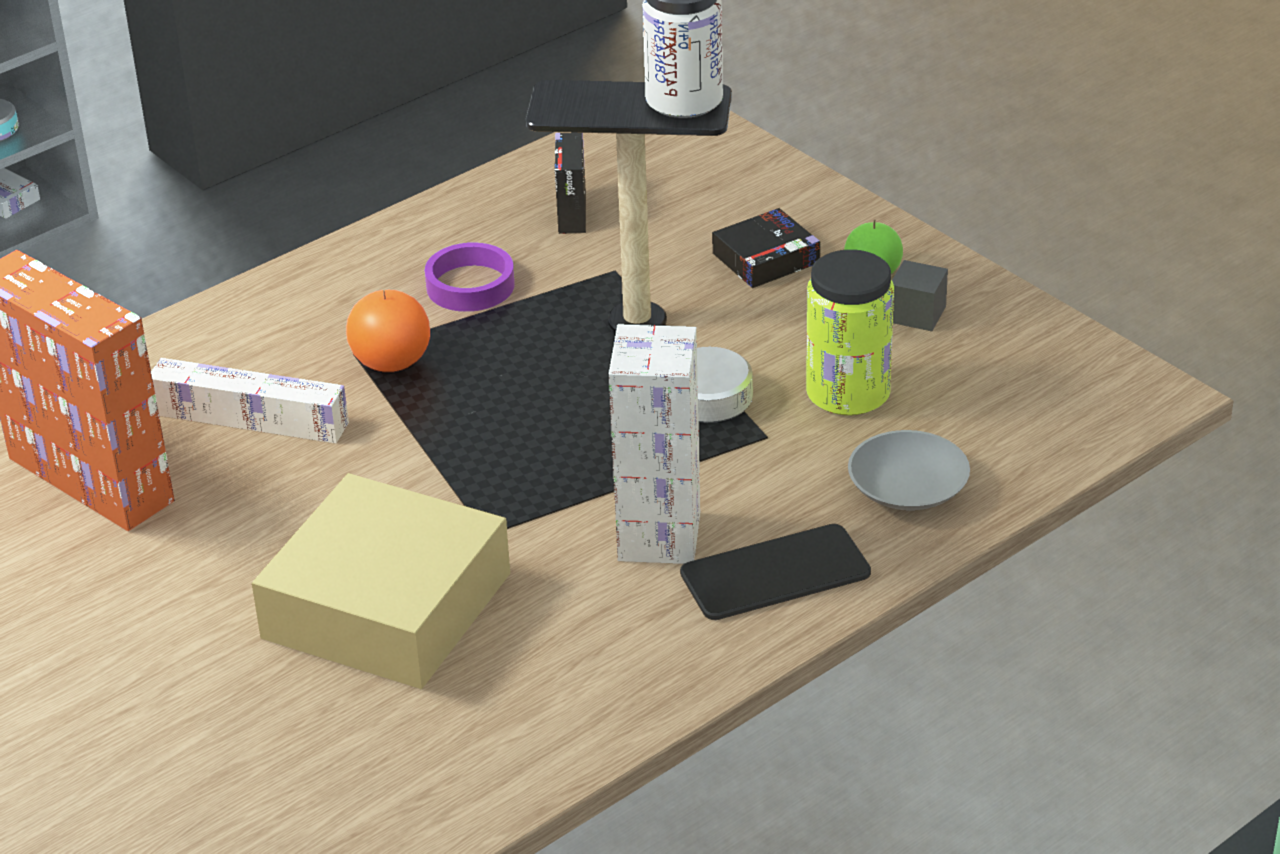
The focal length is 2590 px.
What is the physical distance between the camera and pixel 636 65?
437.5 centimetres

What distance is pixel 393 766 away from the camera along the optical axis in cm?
214.8

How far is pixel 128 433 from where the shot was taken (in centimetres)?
234.7

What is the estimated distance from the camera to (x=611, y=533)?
2.38m

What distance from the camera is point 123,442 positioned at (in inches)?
92.39

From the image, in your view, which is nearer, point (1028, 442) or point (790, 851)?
point (1028, 442)

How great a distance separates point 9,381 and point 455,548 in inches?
18.62

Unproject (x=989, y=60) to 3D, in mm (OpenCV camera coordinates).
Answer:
(588, -616, 4352)

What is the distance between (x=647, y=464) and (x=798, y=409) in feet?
0.95

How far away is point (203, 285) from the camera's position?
12.777 feet

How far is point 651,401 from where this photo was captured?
2.23m

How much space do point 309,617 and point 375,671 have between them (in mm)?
73

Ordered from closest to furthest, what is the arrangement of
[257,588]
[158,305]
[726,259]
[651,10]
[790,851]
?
[257,588] → [651,10] → [726,259] → [790,851] → [158,305]

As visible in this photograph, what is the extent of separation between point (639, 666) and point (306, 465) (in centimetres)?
43.0

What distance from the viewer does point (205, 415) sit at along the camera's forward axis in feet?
8.27

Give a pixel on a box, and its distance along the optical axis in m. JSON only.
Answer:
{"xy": [382, 580], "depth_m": 2.233}

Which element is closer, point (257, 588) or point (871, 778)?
point (257, 588)

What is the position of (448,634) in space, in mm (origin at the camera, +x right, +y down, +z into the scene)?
(-166, 180, 2242)
